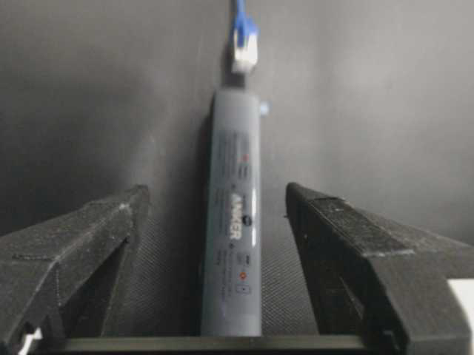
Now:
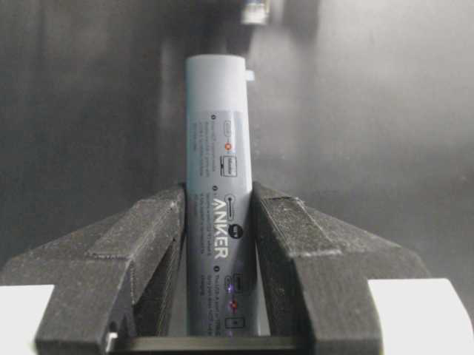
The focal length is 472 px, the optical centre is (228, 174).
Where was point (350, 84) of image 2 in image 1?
[369, 94]
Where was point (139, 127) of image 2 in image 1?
[145, 120]
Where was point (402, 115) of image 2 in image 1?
[426, 126]
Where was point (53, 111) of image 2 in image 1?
[49, 98]
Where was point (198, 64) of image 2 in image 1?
moved
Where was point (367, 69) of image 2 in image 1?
[385, 81]
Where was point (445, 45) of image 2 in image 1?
[460, 64]
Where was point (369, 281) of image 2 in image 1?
on the gripper
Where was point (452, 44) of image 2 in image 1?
[466, 63]
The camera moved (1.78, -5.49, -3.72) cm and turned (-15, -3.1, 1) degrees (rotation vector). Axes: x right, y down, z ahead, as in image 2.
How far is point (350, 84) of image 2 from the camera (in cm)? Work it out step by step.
Match in image 1: (369, 94)
Lens distortion: small
Without the rotation = (369, 94) rotated by (15, 3.1, -1) degrees = (408, -48)
Disparity in y = -48 - 84 = -132 px
Pixels from centre = -48 - 174 = -222 px
Depth = (focal length * move down - pixels from centre * move ahead) / disparity = (472 * (-5.49) - (-222) * (-3.72)) / (-132) = (-2591.28 - 825.84) / (-132) = -3417.12 / (-132) = 25.9 cm
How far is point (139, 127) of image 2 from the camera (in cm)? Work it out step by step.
Match in image 1: (145, 120)
Lens distortion: small
Without the rotation = (145, 120) rotated by (15, 3.1, -1) degrees = (164, -10)
Disparity in y = -10 - 127 = -137 px
Pixels from centre = -10 - 174 = -184 px
Depth = (focal length * move down - pixels from centre * move ahead) / disparity = (472 * (-5.49) - (-184) * (-3.72)) / (-137) = (-2591.28 - 684.48) / (-137) = -3275.76 / (-137) = 23.9 cm
